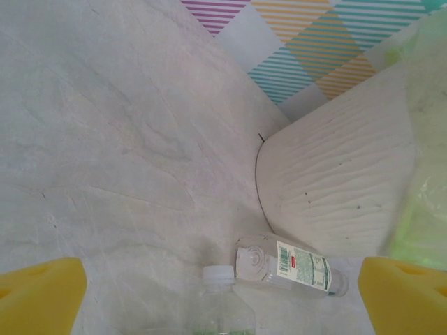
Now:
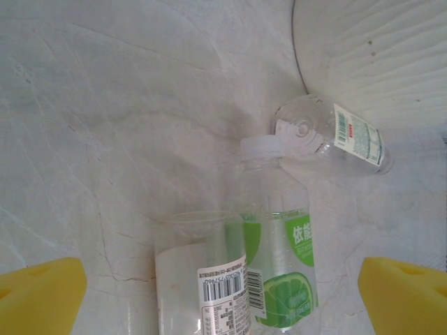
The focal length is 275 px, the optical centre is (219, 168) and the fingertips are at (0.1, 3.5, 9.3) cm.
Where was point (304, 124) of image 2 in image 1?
[256, 255]
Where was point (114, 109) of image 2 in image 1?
[108, 244]
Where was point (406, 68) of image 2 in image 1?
[332, 214]
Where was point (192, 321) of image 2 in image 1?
out of view
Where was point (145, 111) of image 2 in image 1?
[131, 244]
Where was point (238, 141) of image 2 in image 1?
[202, 267]
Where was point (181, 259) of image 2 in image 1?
out of view
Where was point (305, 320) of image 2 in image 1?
out of view
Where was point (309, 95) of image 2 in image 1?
[260, 233]
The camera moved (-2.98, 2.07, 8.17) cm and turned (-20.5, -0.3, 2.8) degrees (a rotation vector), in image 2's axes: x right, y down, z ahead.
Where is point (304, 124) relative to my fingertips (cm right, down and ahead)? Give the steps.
Same point in image 1: (256, 255)
Lens distortion: small
Corrected for the turn = (256, 255) rotated by (20.5, 0.3, -2.8) degrees = (257, 152)
Parallax in x = 257 - 304 = -47 px
Pixels from centre = 257 - 219 = 38 px
Depth = (focal length × move right - pixels from centre × move ahead) / parallax = (275 × (-2.98) - 38 × 8.17) / (-47) = (-819.5 - 310.46) / (-47) = -1129.96 / (-47) = 24.0 cm
Right of the camera = (x - centre x) × depth / focal length = (304 - 219) × 24.0 / 275 = 7.4 cm
Down from the camera = (y - centre y) × depth / focal length = (124 - 168) × 24.0 / 275 = -3.8 cm
From the fingertips = (right, down, depth) - fingertips = (7.4, -3.8, 24.0) - (0.1, 3.5, 9.3) = (7.3, -7.3, 14.7) cm
Would closing now pinch that exact spot? no
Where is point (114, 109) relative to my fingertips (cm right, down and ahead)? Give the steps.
Same point in image 1: (108, 244)
Lens distortion: small
Corrected for the turn = (108, 244) rotated by (20.5, 0.3, -2.8) degrees = (115, 149)
Parallax in y = 149 - 109 = 40 px
Pixels from centre = 149 - 168 = -19 px
Depth = (focal length × move down - pixels from centre × move ahead) / parallax = (275 × 2.07 - (-19) × 8.17) / 40 = (569.25 - (-155.23)) / 40 = 724.48 / 40 = 18.1 cm
Right of the camera = (x - centre x) × depth / focal length = (114 - 219) × 18.1 / 275 = -6.9 cm
Down from the camera = (y - centre y) × depth / focal length = (109 - 168) × 18.1 / 275 = -3.9 cm
From the fingertips = (right, down, depth) - fingertips = (-6.9, -3.9, 18.1) - (0.1, 3.5, 9.3) = (-7.0, -7.4, 8.8) cm
Would closing now pinch that exact spot? no
